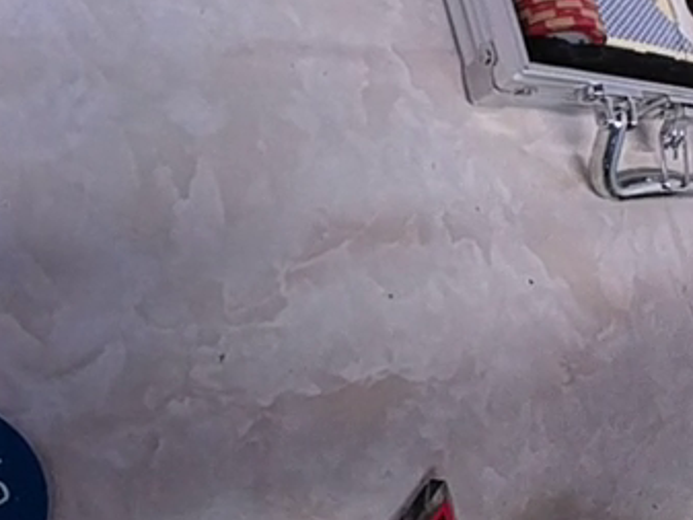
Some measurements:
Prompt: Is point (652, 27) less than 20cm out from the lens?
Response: No.

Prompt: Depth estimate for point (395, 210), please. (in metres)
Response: Around 0.240m.

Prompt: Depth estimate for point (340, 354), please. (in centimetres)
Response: Around 22.0cm.

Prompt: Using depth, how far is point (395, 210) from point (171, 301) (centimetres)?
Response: Around 8.2cm.

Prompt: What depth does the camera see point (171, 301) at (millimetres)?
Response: Around 198mm.

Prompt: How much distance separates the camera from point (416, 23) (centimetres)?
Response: Around 26.4cm.

